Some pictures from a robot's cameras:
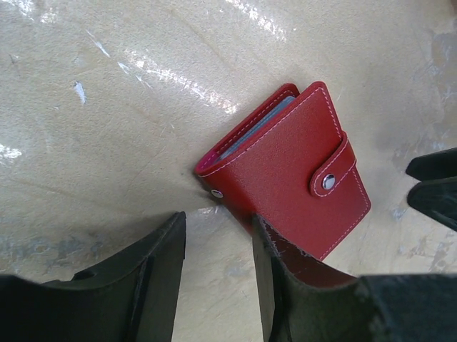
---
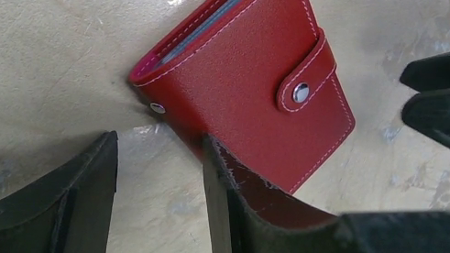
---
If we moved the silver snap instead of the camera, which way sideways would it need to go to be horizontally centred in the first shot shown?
left
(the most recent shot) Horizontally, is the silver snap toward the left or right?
right
